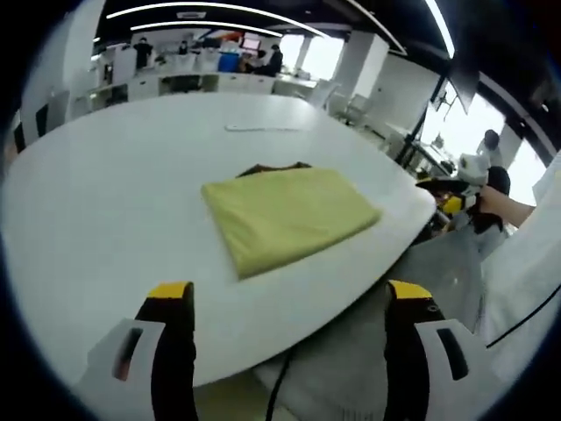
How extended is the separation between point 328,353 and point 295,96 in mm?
2574

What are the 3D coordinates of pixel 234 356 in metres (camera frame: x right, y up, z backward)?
(-0.062, -0.175, -0.157)

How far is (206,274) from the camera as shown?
0.224m

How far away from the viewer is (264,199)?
0.348 m

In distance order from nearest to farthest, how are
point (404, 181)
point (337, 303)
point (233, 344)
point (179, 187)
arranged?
point (233, 344) < point (337, 303) < point (179, 187) < point (404, 181)

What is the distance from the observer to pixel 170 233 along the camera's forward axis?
246 mm

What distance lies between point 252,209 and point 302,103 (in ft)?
3.675

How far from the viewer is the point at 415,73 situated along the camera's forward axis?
298.7 cm

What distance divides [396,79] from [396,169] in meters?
4.870

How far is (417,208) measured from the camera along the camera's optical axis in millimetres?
538

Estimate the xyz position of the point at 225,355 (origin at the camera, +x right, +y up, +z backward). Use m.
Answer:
(-0.072, -0.173, -0.154)

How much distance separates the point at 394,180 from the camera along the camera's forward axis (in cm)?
64.1

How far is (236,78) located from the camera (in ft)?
6.301

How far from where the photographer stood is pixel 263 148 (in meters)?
0.512

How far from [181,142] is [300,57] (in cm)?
750.1

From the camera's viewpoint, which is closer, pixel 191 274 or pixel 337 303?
pixel 191 274

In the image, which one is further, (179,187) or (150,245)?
(179,187)
